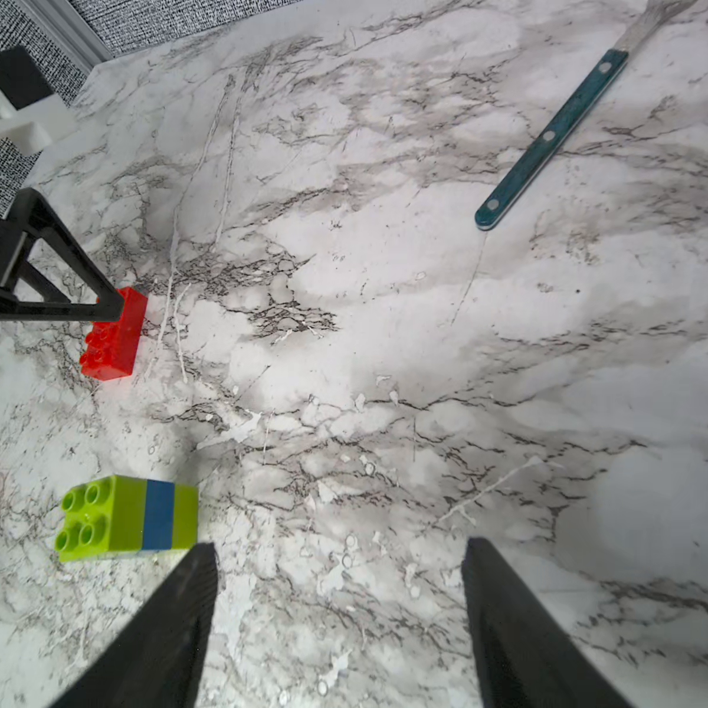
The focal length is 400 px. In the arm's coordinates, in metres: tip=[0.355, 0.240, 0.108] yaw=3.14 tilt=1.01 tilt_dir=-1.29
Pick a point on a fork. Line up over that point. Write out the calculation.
Fork: pixel (521, 170)
Spot straight below the gripper: (427, 568)
Gap right in the image ≈ 0.074 m
Gap up in the image ≈ 0.181 m
Image right, in the arm's axes = (cos(yaw), sin(yaw)) = (cos(3.14), sin(3.14)) = (-1.000, 0.002)
Image up, in the arm's axes = (-sin(yaw), cos(yaw)) = (-0.002, -1.000)
Move = gap right · image right + gap up · image up = 0.074 · (-1.000, 0.002) + 0.181 · (-0.002, -1.000) = (-0.074, -0.181) m
New position = tip + move = (0.355, 0.240) + (-0.074, -0.181) = (0.281, 0.059) m
Distance to move = √((-0.074)² + (-0.181)²) = 0.196 m
Lined up to begin with (within 0.02 m)? 0.196 ≥ 0.02, so no
